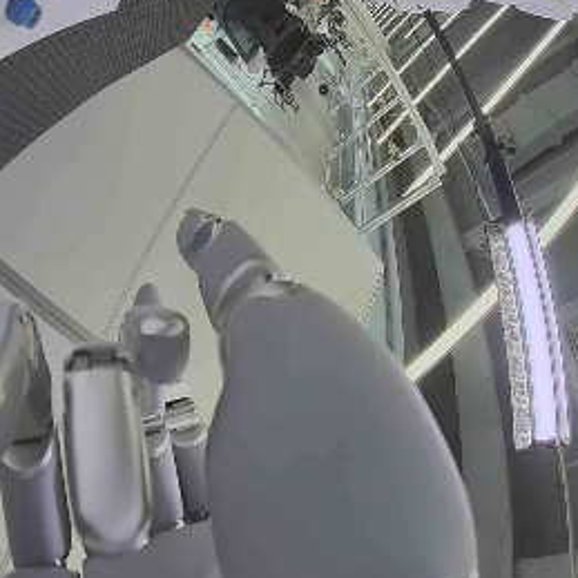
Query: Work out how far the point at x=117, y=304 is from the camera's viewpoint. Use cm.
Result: The point at x=117, y=304 sits about 100.3 cm away.
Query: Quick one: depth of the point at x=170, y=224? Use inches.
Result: Looks like 43.4 in.
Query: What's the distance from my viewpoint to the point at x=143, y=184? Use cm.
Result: 106.9 cm, roughly.
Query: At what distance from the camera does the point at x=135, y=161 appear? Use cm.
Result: Estimated at 104.9 cm.
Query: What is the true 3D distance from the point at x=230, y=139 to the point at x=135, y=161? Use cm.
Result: Approximately 40.3 cm.
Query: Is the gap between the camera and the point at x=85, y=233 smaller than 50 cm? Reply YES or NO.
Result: NO
